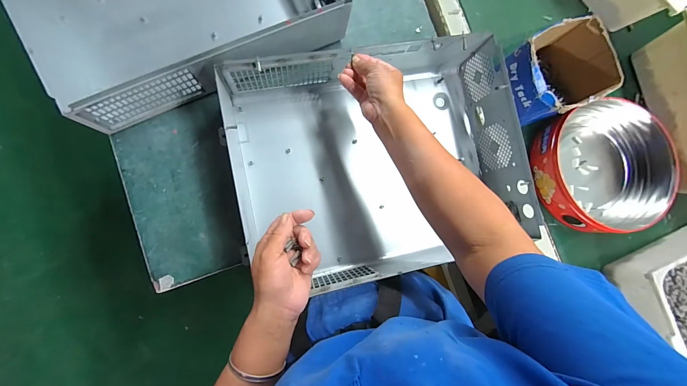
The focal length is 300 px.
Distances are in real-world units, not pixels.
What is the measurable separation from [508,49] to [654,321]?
1.751 ft

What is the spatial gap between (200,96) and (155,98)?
0.07 m

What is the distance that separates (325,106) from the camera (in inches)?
20.48

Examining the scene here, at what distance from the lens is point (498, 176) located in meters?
0.51

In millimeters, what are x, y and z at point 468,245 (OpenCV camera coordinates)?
(129, 54, 309)

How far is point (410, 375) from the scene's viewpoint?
0.685ft

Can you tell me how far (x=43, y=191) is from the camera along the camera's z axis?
3.606 ft

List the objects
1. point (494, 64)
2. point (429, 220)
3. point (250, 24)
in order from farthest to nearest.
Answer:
point (250, 24)
point (494, 64)
point (429, 220)

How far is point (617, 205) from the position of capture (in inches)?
23.01

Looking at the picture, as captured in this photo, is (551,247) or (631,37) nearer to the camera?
(551,247)

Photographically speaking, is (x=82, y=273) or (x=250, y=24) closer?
(x=250, y=24)

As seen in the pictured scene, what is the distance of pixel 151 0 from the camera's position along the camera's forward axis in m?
0.51

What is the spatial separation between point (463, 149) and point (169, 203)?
51.5cm

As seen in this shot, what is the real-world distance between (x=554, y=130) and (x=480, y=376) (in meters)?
0.50

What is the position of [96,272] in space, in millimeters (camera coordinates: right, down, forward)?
(-886, 286, 1071)

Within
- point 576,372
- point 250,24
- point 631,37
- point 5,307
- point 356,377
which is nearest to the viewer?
point 576,372

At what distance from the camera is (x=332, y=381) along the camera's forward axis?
9.06 inches

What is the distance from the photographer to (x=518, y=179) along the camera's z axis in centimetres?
47.2

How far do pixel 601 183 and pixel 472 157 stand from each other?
27.3 cm

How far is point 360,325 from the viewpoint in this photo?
361 mm

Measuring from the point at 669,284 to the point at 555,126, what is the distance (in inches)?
15.14

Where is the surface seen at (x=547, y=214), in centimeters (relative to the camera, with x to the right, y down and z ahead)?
(38.7, 4.0, 56.9)

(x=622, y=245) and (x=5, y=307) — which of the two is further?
(x=5, y=307)
